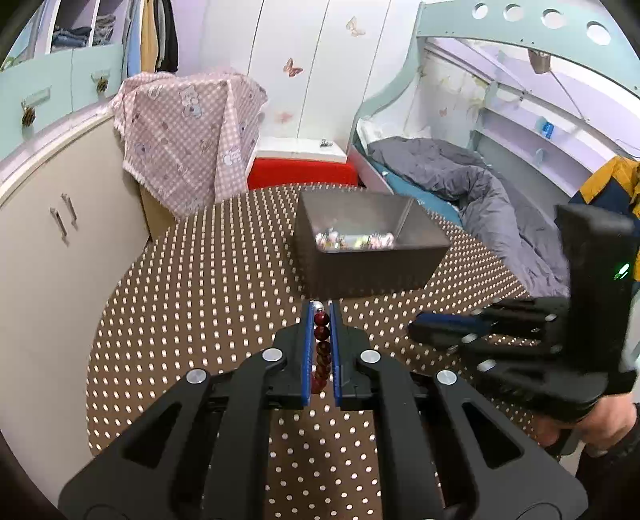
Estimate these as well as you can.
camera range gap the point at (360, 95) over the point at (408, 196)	117.4 cm
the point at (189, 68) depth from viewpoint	101.2 cm
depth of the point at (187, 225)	27.3 cm
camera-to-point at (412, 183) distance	122.2 cm
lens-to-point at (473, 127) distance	171.2 cm
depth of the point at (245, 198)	33.7 cm
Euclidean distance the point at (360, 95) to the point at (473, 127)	111.9 cm
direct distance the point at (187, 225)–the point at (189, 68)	141.1 cm
